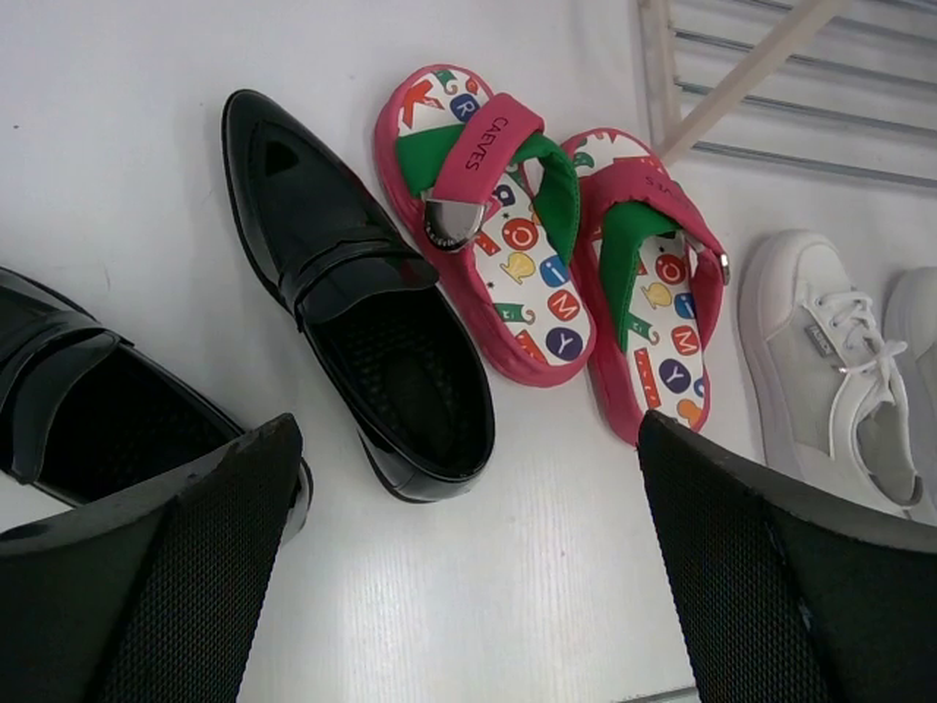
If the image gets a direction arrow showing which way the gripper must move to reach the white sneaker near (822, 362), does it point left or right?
right
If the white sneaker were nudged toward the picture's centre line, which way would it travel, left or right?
left
